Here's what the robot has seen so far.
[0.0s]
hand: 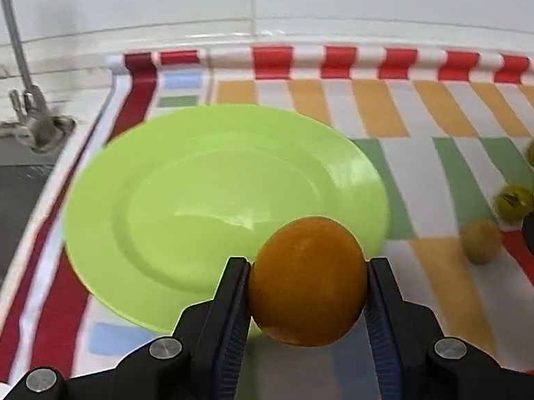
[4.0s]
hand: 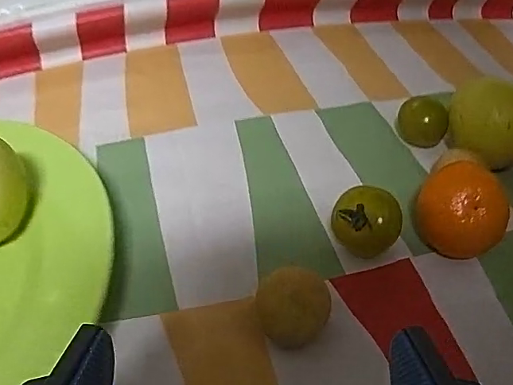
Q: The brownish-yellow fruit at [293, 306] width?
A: 2.7 cm
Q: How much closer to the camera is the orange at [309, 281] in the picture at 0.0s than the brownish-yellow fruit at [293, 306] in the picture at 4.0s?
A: 6.5 cm
